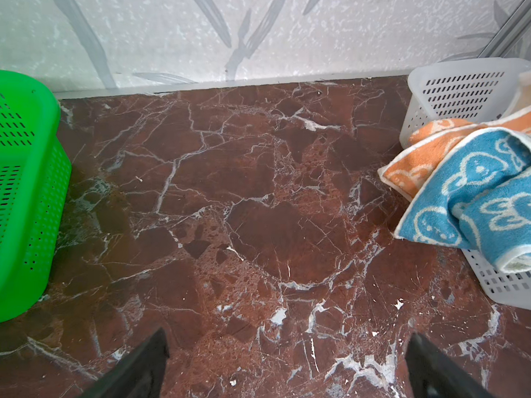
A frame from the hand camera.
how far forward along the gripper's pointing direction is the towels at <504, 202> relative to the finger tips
About 5.9 inches
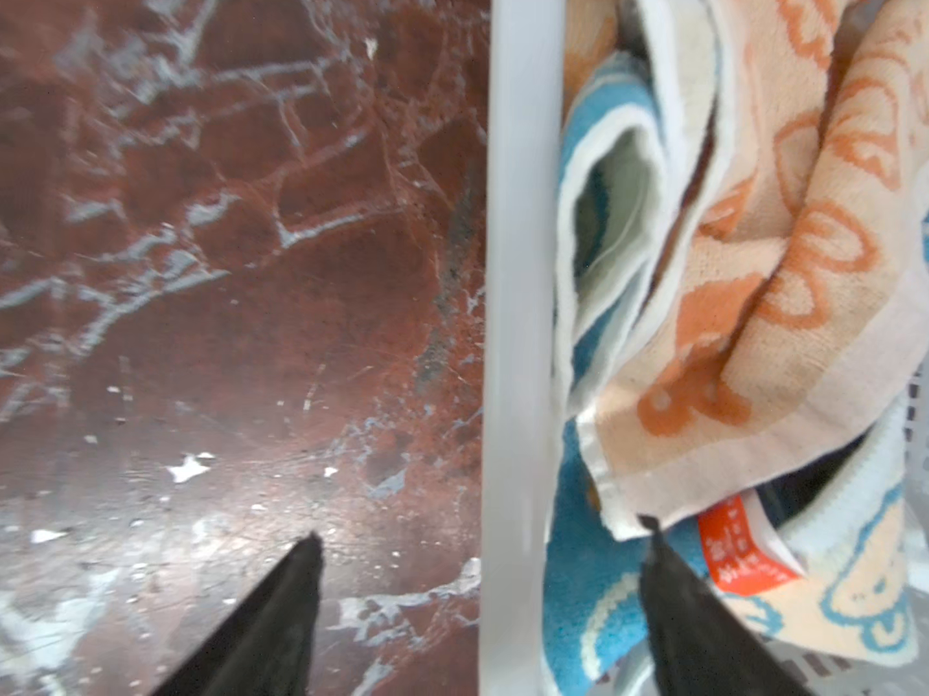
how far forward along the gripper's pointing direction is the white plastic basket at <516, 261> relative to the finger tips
About 0.5 inches
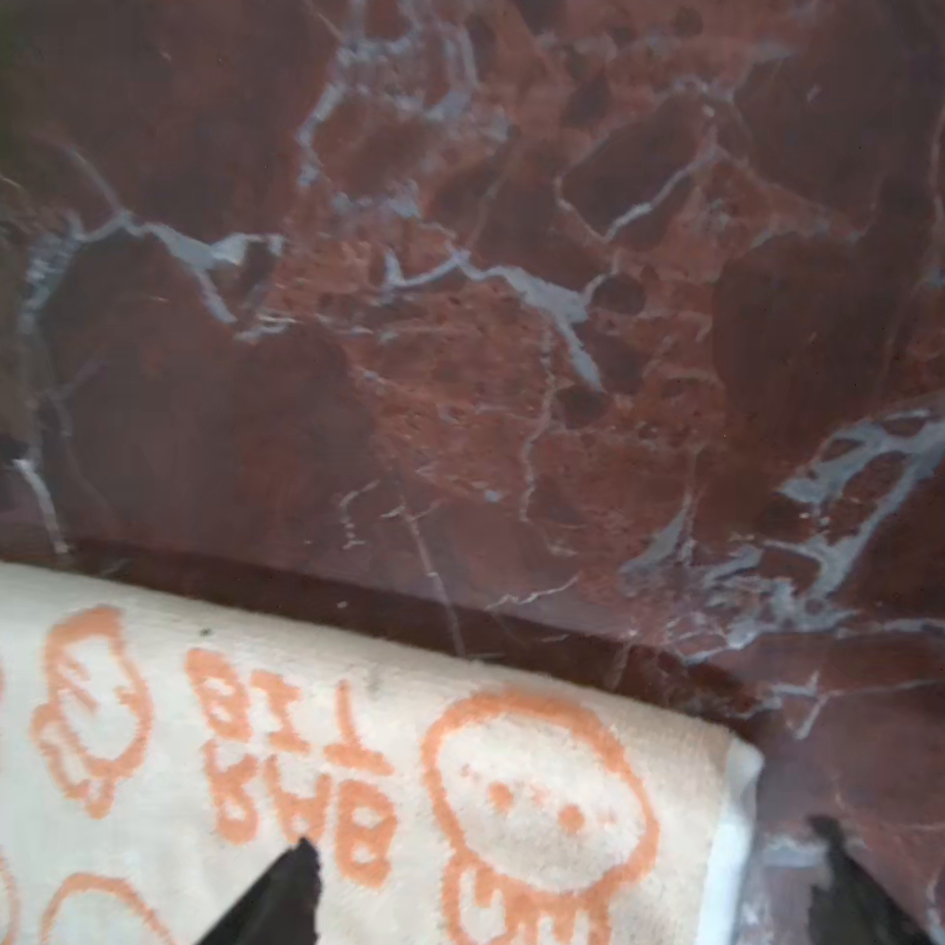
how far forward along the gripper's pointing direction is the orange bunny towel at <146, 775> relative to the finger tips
About 2.5 inches
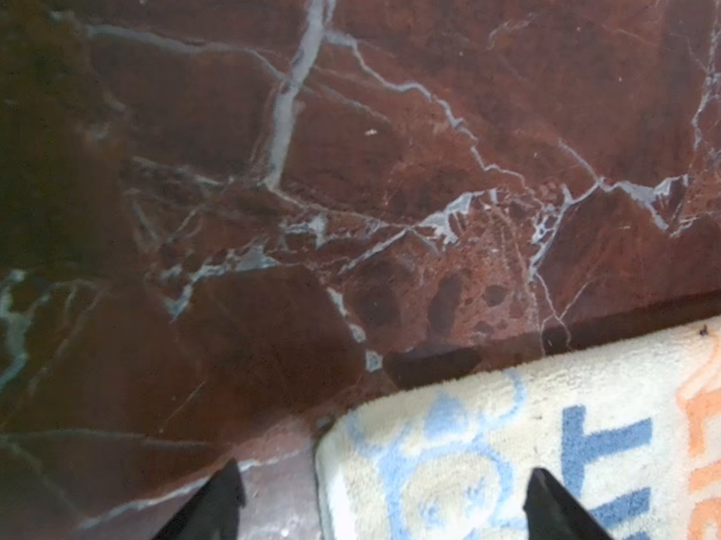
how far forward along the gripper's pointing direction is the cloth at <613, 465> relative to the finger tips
About 1.4 inches
